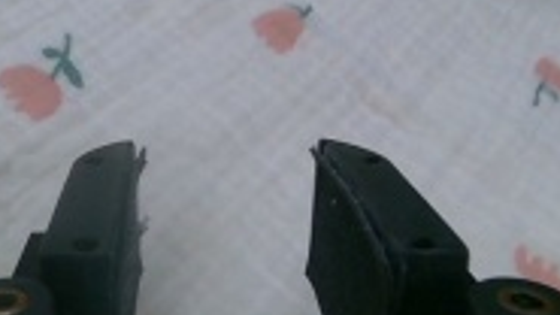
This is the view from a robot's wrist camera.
The spot at pixel (13, 146) — depth? Report lengths in mm.
Roughly 145 mm.
How far is the spot at pixel (355, 189) from where the picture was taken? Report lengths in mm.
The camera is 89 mm from the spot at pixel (355, 189).
Let me know the depth of the spot at pixel (373, 34). Report lengths in mm.
215 mm or so.
I need to know which is nearer the camera, the spot at pixel (428, 119) or the spot at pixel (516, 46).
The spot at pixel (428, 119), by the look of it.
